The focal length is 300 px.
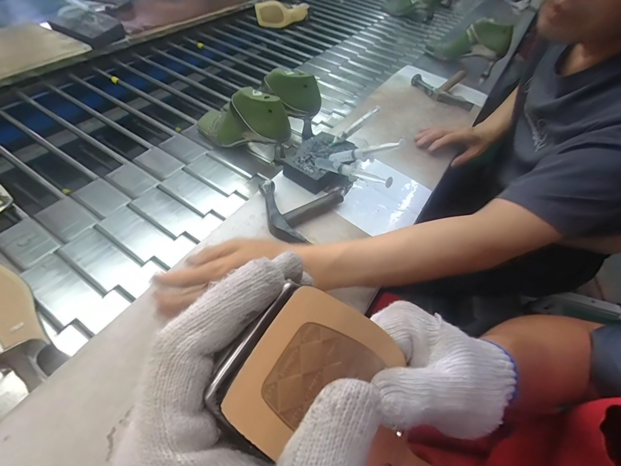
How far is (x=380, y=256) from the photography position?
0.342 meters

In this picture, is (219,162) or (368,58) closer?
(219,162)

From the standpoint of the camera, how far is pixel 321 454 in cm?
9.8

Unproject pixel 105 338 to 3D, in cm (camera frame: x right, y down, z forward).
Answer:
(-23.4, 12.1, 34.6)

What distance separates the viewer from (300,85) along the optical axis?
637 mm

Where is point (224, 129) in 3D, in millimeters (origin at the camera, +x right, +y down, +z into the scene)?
(-181, -217, 633)

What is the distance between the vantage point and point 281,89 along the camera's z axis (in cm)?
64.6

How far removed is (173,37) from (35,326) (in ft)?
3.235

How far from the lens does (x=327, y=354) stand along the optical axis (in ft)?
0.485

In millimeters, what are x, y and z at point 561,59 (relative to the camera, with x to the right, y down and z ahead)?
(383, -266, 462)

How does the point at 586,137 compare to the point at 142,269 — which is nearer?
the point at 586,137

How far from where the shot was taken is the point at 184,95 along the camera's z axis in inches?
31.41

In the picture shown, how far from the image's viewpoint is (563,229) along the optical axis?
35.7 centimetres

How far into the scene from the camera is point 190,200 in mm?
566

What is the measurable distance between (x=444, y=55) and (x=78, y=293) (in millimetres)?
1105

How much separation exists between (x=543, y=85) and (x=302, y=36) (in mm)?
861

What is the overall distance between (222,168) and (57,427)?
0.471 meters

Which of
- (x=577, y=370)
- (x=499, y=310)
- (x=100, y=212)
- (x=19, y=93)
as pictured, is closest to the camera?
(x=577, y=370)

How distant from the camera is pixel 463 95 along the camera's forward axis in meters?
0.790

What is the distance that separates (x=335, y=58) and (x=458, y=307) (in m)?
0.926

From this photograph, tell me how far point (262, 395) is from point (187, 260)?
10.23 inches

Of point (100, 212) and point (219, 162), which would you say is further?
point (219, 162)

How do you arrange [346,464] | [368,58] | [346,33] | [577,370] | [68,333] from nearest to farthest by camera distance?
[346,464], [577,370], [68,333], [368,58], [346,33]
